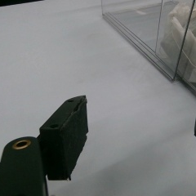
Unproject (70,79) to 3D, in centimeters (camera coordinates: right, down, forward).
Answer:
(-2.7, -1.9, 18.8)

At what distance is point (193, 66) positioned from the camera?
143 mm

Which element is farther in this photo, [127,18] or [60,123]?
[127,18]

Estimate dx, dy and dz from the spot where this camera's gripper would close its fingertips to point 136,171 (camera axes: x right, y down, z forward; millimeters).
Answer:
(-1, 43, 6)

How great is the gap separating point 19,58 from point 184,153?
8.10 inches

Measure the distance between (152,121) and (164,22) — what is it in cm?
8.9

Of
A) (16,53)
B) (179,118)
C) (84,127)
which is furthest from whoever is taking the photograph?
(16,53)

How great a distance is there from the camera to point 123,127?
0.141m

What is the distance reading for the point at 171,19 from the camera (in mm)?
142

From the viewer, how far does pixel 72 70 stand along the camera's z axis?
0.199 metres

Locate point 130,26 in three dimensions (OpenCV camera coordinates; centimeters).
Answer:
(4.9, -10.8, 26.3)

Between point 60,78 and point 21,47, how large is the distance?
9.0 cm

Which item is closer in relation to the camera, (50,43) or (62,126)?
(62,126)

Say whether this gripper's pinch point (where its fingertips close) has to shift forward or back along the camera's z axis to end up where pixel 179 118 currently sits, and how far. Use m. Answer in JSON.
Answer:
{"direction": "forward", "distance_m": 0.032}

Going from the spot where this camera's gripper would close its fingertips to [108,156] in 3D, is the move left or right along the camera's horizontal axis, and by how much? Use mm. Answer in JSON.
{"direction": "left", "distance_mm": 19}

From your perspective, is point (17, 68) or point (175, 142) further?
point (17, 68)

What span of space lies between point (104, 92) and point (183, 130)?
7.9 cm

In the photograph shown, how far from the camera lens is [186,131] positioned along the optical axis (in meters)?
0.132

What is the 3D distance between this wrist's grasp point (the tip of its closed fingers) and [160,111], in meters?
0.048

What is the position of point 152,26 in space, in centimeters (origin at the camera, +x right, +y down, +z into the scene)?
(8.3, -10.9, 25.9)

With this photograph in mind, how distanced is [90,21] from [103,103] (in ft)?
0.578

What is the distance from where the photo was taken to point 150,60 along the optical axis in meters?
0.197

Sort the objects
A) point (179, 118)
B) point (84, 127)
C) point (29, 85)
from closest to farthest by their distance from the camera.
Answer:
1. point (84, 127)
2. point (179, 118)
3. point (29, 85)

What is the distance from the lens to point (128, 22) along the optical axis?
27.2cm

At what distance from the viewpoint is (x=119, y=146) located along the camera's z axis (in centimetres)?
13.0

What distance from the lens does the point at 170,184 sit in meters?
0.107

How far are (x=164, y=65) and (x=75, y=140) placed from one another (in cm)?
14.1
